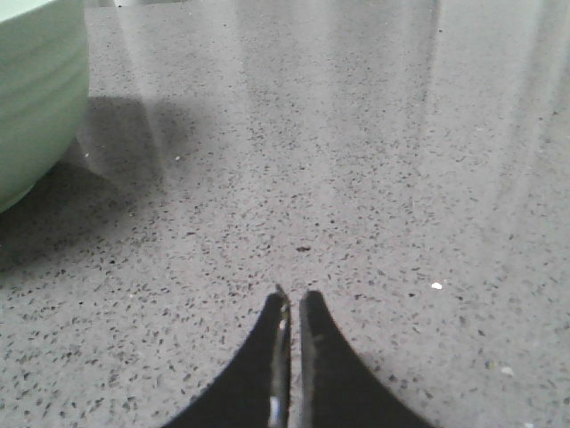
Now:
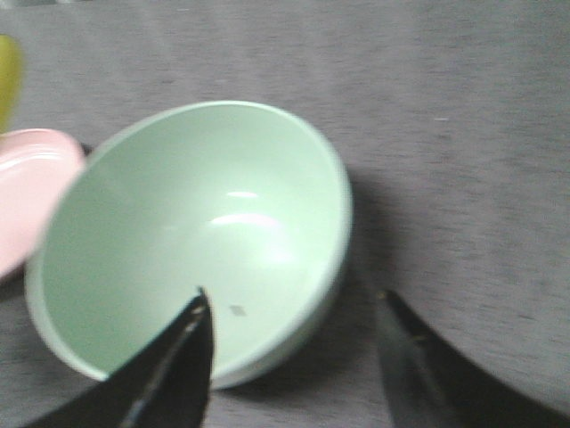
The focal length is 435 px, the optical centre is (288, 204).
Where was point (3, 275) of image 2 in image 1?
out of view
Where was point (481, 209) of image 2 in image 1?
[268, 108]
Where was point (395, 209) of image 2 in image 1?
[182, 116]
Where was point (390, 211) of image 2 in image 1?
[176, 118]
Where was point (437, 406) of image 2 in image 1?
on the gripper
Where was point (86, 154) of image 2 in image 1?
out of view
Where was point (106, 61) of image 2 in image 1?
out of view
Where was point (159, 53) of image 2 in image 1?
out of view
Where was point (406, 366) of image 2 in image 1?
on the gripper
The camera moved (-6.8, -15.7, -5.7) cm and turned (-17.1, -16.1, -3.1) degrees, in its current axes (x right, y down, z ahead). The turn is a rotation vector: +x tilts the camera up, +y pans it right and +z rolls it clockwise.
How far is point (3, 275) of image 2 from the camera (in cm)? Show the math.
In image 1: out of view, so can't triangulate
Depth ≈ 35.7 cm
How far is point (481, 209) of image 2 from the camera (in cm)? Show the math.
In image 1: (268, 108)
Lens distortion: small
Corrected for the turn = (268, 108) rotated by (17.1, 16.1, 3.1) degrees = (409, -47)
Parallax in y = -47 - 209 = -256 px
Pixels from centre = -47 - 204 = -251 px
Depth = (focal length × move down - pixels from centre × move ahead) / parallax = (435 × (-15.7) - (-251) × (-5.7)) / (-256) = (-6829.5 - 1430.7) / (-256) = -8260.2 / (-256) = 32.3 cm
